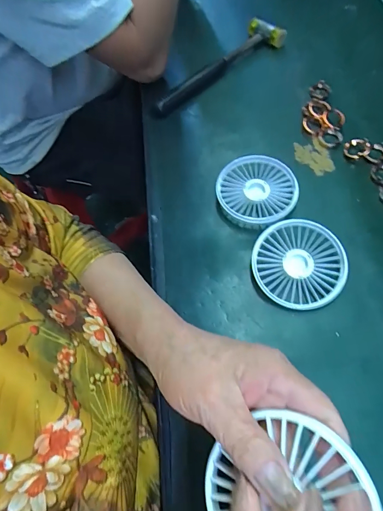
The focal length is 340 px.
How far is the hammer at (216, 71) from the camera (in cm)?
51.0
